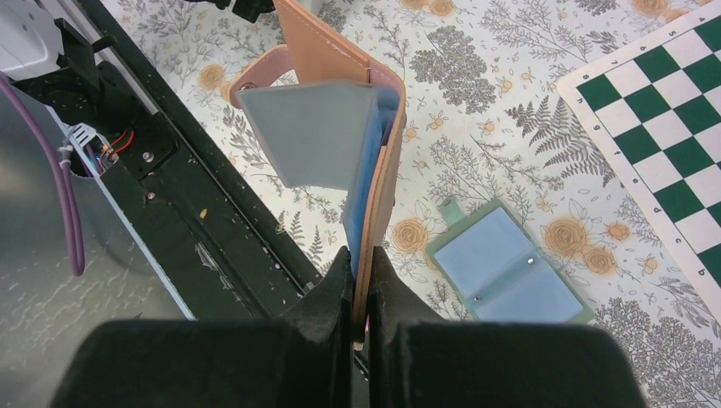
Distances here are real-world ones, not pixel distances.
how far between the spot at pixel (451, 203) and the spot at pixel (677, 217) In the real scene, the spot at pixel (451, 203) and the spot at pixel (677, 217) are separated by 9.4 inches, point to point.
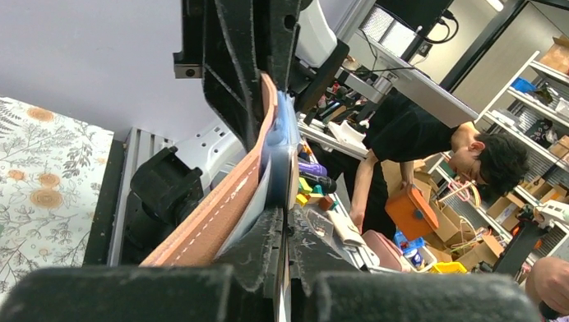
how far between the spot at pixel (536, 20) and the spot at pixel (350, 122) In the real scene, the spot at pixel (536, 20) and the spot at pixel (350, 122) are separated by 143.6 inches, point to point.
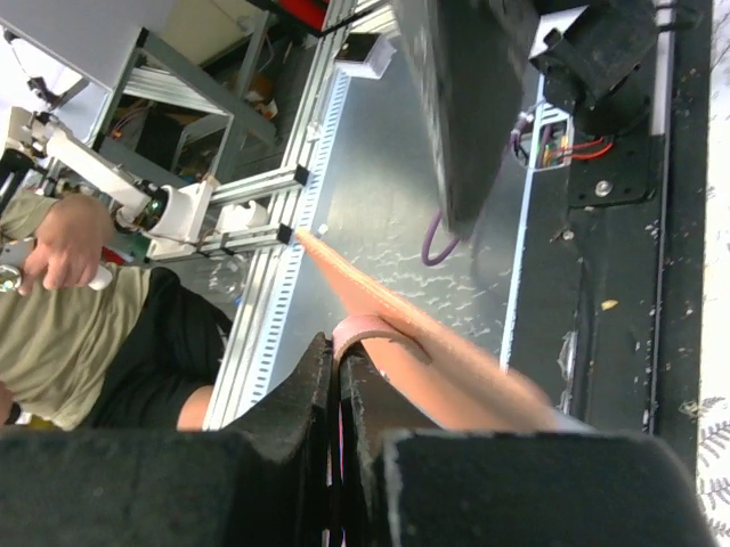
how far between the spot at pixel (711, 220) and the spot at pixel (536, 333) In the real scene, the spot at pixel (711, 220) and the spot at pixel (536, 333) are separated by 6.7 inches, point to point.
